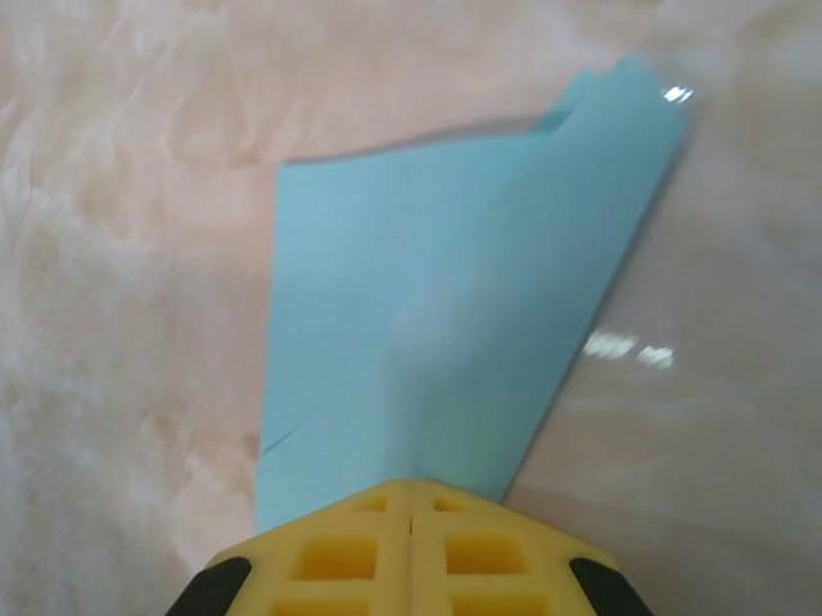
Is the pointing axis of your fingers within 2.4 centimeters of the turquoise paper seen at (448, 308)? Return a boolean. False
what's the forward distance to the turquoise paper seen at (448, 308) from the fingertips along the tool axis Roughly 0.5 inches.
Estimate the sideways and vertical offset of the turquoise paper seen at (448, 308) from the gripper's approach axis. 0.2 inches right, then 1.3 inches up.
